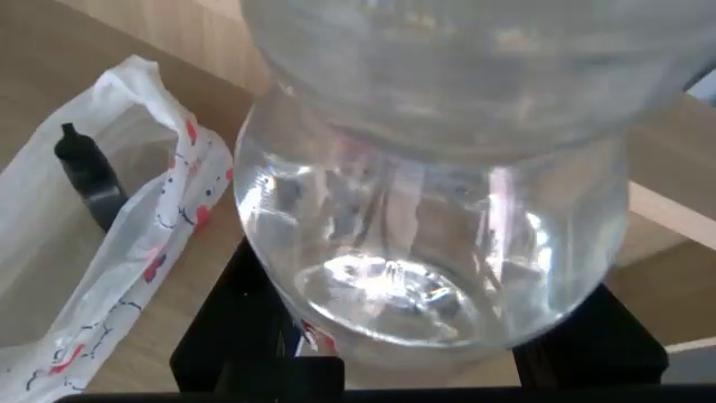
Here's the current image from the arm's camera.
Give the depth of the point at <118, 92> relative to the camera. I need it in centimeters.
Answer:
39.7 cm
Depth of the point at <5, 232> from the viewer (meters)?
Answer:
0.359 m
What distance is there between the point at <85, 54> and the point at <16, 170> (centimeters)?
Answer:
20.0 cm
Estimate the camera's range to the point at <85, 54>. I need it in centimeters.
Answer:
48.3 cm
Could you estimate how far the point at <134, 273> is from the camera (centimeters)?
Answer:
33.6 cm
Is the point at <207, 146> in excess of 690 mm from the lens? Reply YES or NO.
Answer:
NO
